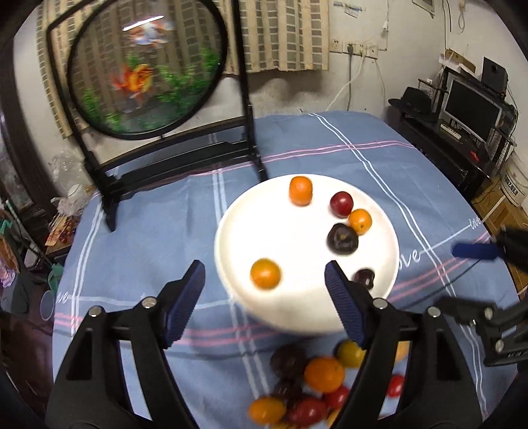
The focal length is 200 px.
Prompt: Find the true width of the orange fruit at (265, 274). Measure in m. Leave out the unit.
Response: 0.04

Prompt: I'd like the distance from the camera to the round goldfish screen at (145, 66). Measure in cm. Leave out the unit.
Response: 22

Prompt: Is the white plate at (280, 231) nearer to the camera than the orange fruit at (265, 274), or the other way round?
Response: orange fruit

